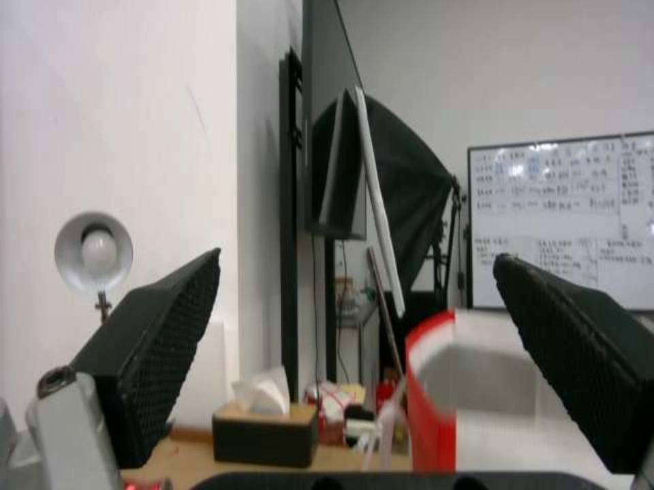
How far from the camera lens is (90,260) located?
0.633 meters

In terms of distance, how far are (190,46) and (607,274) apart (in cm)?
257.5

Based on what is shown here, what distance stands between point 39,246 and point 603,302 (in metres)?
1.363

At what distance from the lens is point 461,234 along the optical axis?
2343 mm

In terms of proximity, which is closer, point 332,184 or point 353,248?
point 332,184

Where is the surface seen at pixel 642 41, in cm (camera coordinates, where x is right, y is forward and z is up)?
(208.4, 214.9, 98.5)

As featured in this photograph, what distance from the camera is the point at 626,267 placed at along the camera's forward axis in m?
2.081

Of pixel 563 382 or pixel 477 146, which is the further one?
pixel 477 146

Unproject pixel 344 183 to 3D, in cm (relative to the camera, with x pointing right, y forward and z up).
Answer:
(5.7, 109.0, 14.5)

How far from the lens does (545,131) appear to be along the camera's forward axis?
2.281 meters

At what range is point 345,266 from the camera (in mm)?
2460

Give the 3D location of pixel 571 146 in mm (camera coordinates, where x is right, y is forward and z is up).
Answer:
(1603, 2129, 466)

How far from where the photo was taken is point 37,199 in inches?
40.51

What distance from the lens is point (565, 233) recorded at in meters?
2.153

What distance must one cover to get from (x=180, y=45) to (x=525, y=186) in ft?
7.147

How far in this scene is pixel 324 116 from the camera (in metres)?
0.906

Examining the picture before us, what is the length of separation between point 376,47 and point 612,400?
277.6 cm

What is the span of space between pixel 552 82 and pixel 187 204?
98.95 inches

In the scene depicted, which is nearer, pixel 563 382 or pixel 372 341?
pixel 563 382

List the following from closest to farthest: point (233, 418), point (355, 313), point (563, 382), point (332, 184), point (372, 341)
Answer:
1. point (563, 382)
2. point (233, 418)
3. point (332, 184)
4. point (355, 313)
5. point (372, 341)

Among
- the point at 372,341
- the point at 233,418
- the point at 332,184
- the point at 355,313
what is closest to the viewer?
the point at 233,418

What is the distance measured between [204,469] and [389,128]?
1042 millimetres

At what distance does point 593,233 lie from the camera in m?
2.114
